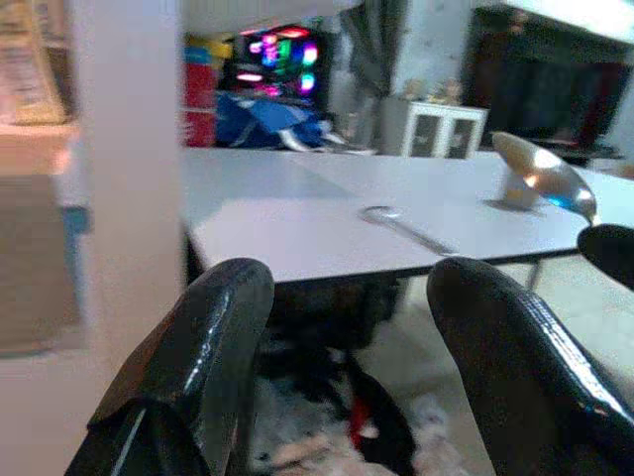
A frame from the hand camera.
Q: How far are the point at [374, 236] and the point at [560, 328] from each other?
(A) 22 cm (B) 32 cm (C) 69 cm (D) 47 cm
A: D
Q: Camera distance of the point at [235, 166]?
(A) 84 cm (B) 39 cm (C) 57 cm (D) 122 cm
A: A
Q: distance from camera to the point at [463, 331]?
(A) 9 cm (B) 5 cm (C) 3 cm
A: A
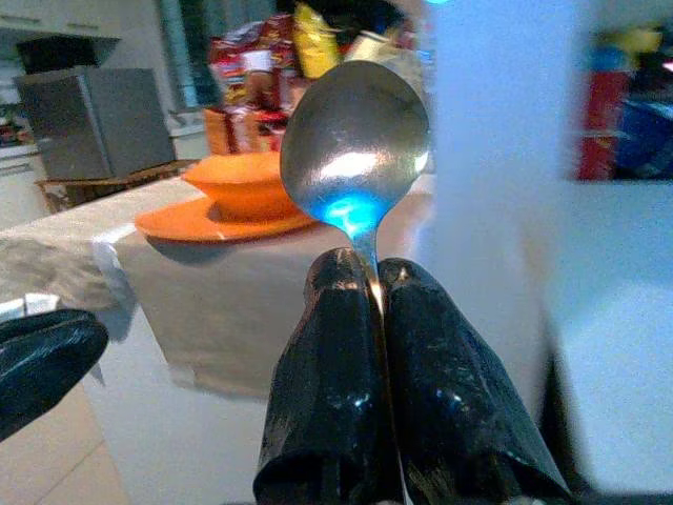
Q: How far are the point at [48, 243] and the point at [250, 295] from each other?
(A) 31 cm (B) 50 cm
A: A
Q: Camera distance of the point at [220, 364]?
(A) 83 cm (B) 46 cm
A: B
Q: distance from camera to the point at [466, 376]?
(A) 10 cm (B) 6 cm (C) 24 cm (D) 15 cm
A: B
